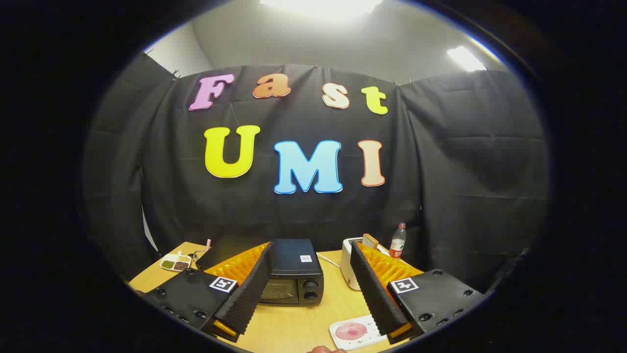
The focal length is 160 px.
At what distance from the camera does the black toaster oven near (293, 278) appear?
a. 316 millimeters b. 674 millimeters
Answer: a
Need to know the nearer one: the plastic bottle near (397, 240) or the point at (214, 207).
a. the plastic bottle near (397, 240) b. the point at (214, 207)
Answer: a
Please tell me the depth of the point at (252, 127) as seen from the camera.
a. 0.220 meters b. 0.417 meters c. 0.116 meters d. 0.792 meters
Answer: d
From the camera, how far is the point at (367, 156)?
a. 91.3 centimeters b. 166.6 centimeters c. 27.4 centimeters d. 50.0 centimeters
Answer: a
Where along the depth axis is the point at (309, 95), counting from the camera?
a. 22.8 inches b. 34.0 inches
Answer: b
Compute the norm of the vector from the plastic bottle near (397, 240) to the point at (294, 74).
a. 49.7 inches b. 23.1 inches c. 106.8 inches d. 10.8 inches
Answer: a
